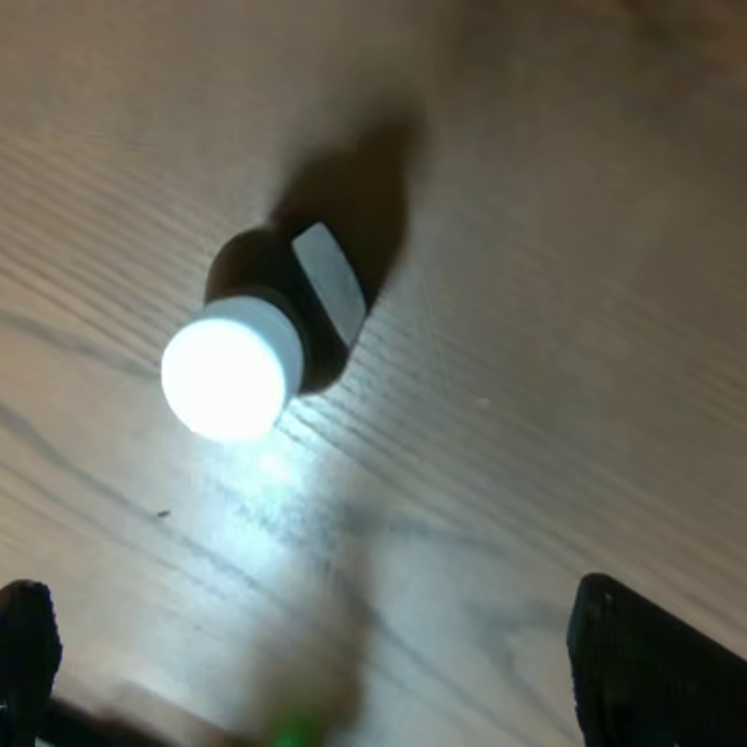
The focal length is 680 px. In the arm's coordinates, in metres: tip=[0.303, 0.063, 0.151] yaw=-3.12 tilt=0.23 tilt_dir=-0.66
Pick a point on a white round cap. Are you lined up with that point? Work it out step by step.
White round cap: pixel (233, 360)
Spot straight below the gripper: (375, 332)
Gap right in the picture ~ -0.024 m
Gap up in the picture ~ 0.021 m (as if seen from straight overhead; perspective puts the point's pixel below the landing spot)
Picture right, in the arm's axes = (cos(yaw), sin(yaw)) = (cos(-3.12), sin(-3.12)) = (-1.000, -0.022)
Picture up, in the arm's axes = (-sin(yaw), cos(yaw)) = (0.022, -1.000)
Move = gap right * picture right + gap up * picture up = -0.024 * (-1.000, -0.022) + 0.021 * (0.022, -1.000) = (0.024, -0.020) m
Target = tip + move = (0.303, 0.063) + (0.024, -0.020) = (0.327, 0.043) m
Distance to move = sqrt(0.024**2 + (-0.020)**2) = 0.031 m
Lined up (within 0.02 m)? 0.031 >= 0.02, so no
